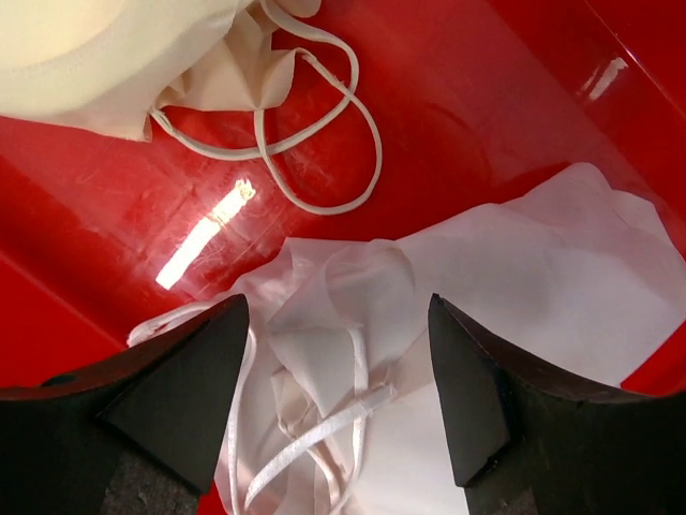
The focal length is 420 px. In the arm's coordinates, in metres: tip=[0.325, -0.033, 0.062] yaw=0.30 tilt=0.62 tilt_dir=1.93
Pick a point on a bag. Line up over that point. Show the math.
Bag: at (570, 268)
Spot straight below the gripper: (336, 307)
Error right in the picture ≈ 0.083 m
Error up in the picture ≈ 0.013 m
Picture right, in the arm's axes = (cos(yaw), sin(yaw)) = (cos(0.30), sin(0.30)) = (0.955, 0.296)
Picture up, in the arm's axes = (-sin(yaw), cos(yaw)) = (-0.296, 0.955)
Move = error right × picture right + error up × picture up = 0.083 × (0.955, 0.296) + 0.013 × (-0.296, 0.955) = (0.075, 0.037) m
New position = tip + move = (0.325, -0.033) + (0.075, 0.037) = (0.400, 0.004) m
Length of the move = √(0.075² + 0.037²) = 0.084 m
Lined up to begin with (within 0.02 m)? 0.084 ≥ 0.02, so no
